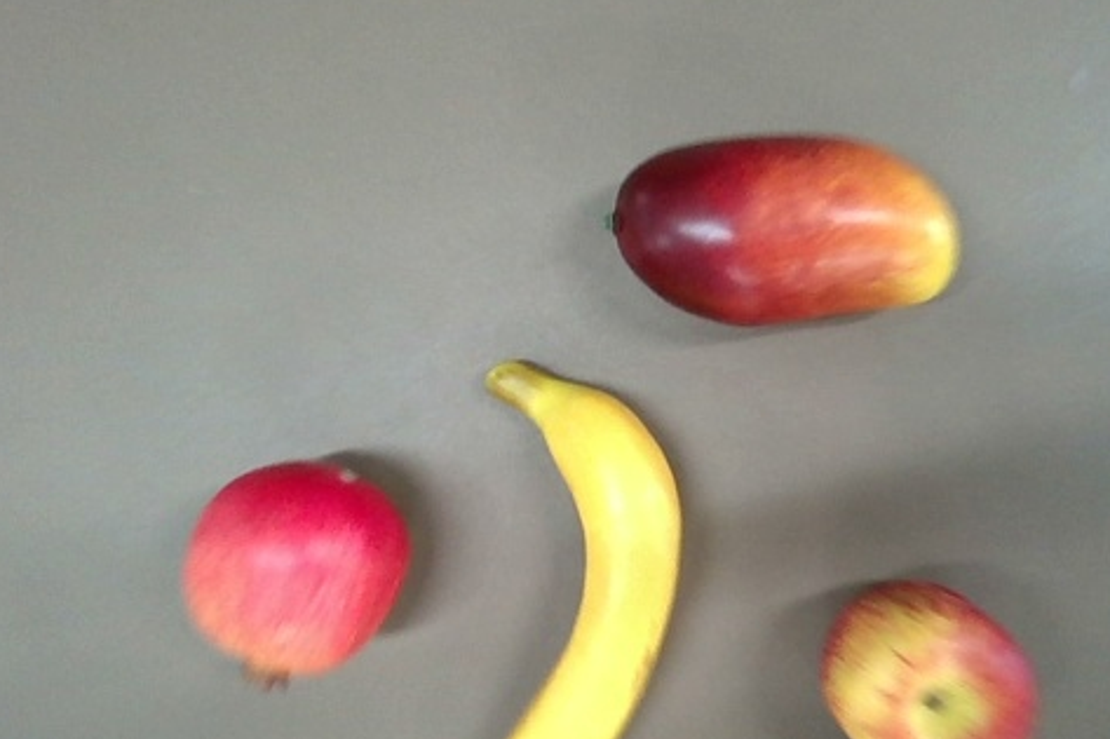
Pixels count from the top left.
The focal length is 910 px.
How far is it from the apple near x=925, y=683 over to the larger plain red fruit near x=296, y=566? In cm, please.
22.0 cm
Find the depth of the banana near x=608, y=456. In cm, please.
33.9 cm
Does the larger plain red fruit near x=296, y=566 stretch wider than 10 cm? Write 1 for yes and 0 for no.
0
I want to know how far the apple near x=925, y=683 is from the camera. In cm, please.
31.3 cm
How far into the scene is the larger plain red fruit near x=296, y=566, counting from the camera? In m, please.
0.311 m
